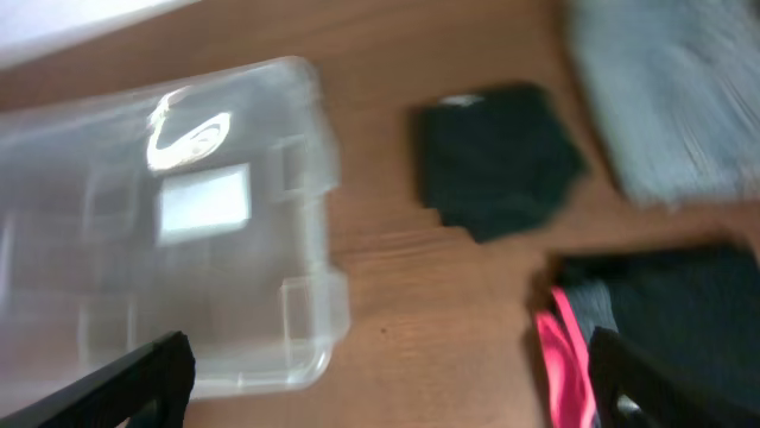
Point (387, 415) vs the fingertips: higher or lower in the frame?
Point (387, 415) is lower in the frame.
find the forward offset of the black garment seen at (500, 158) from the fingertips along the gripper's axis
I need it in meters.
Still 0.310 meters.
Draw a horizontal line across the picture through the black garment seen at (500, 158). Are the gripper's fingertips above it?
No.
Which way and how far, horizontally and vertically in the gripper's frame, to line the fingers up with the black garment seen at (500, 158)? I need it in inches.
The alignment correction needed for the black garment seen at (500, 158) in the gripper's own frame is 4.9 inches right and 1.7 inches down.
